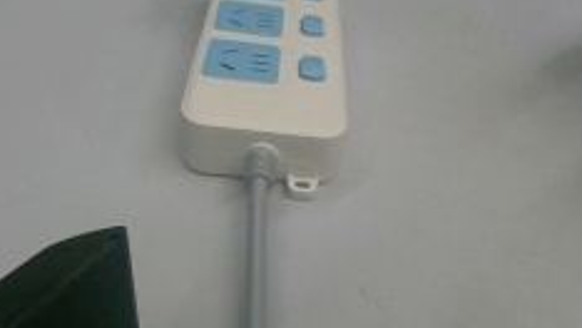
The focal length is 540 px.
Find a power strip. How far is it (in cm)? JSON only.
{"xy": [264, 80], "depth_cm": 24.6}
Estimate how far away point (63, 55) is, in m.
0.281
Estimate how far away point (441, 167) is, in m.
0.271
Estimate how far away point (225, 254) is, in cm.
21.1
